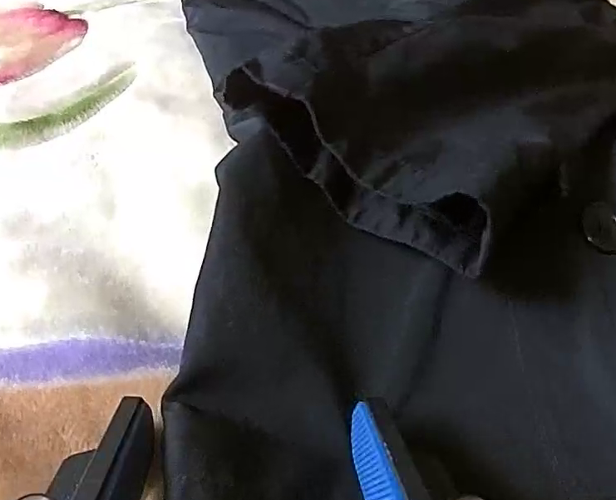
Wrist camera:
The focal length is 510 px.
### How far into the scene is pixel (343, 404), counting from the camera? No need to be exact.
11 cm.

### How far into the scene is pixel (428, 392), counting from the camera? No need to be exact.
12 cm.

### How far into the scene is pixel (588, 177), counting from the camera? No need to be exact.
18 cm.

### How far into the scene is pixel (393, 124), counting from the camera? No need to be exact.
14 cm.

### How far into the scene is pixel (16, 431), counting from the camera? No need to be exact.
9 cm.

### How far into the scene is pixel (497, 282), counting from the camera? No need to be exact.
14 cm.

